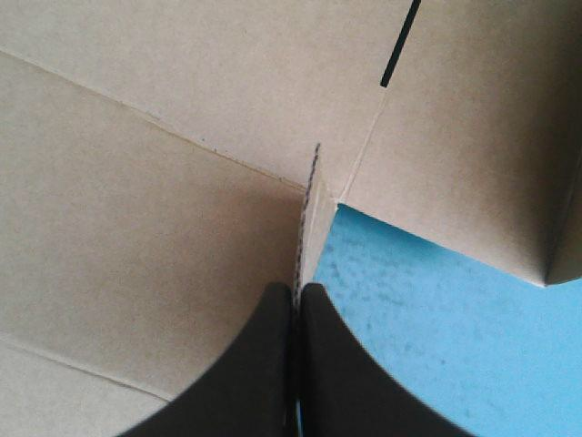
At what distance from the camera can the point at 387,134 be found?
248mm

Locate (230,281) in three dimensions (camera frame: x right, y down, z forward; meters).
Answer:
(-0.029, 0.041, 0.219)

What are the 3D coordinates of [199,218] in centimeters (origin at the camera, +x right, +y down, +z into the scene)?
(-4.4, 1.0, 21.7)

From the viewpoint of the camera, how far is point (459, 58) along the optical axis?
0.263 metres

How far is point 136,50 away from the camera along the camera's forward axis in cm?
21.6

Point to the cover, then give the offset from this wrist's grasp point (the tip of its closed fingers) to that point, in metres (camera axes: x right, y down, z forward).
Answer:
(400, 164), offset (0.060, -0.050, 0.126)

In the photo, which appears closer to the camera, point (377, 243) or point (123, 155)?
point (123, 155)

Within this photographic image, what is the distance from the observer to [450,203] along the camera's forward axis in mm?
255

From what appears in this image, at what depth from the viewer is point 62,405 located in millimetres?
198

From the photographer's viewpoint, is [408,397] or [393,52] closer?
[408,397]

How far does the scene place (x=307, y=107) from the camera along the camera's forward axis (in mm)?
237

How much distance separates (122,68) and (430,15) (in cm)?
17.2

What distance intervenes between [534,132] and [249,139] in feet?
0.572

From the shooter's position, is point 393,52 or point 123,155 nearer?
point 123,155

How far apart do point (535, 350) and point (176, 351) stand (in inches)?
8.13

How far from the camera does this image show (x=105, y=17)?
0.703ft

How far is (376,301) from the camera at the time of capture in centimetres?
24.2

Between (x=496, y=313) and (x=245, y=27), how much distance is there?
212mm
